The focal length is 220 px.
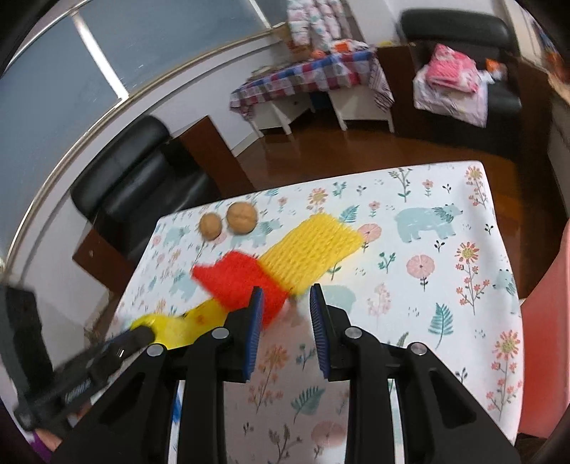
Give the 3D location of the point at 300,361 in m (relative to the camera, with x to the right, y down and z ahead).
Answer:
(0.011, 0.093, 0.144)

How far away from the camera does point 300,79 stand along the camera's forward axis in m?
1.139

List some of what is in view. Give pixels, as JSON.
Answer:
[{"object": "red foam net", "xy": [242, 282]}]

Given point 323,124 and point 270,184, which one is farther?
point 323,124

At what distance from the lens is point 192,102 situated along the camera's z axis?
54.77 inches

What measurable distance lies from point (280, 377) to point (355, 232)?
138mm

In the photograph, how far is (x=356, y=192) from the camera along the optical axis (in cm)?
21.9

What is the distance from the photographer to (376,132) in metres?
1.193

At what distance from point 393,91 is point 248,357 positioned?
123.5 centimetres

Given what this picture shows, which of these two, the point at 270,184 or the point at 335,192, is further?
the point at 270,184

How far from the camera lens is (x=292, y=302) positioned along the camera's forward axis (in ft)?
0.585

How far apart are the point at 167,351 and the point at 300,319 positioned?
11.8cm

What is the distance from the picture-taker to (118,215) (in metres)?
1.039

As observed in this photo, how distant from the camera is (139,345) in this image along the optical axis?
0.447ft

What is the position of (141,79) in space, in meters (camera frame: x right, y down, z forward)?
(-1.036, -1.124, 1.013)

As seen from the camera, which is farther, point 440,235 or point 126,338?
point 440,235

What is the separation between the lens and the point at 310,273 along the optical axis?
7.19 inches

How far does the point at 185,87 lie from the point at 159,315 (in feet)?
5.911
